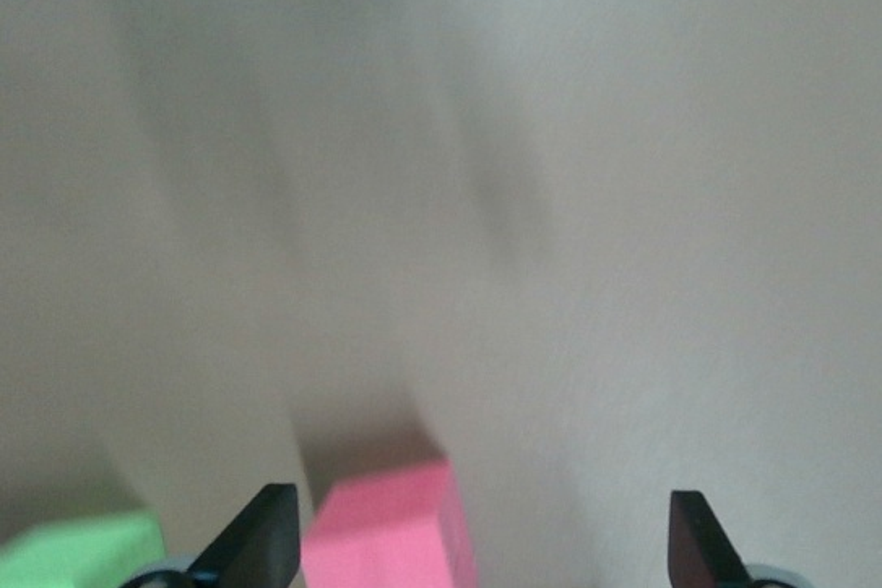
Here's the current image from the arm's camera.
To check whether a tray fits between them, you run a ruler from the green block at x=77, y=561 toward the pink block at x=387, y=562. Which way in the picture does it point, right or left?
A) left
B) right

B

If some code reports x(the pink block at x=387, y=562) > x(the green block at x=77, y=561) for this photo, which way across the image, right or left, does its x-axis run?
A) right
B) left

A

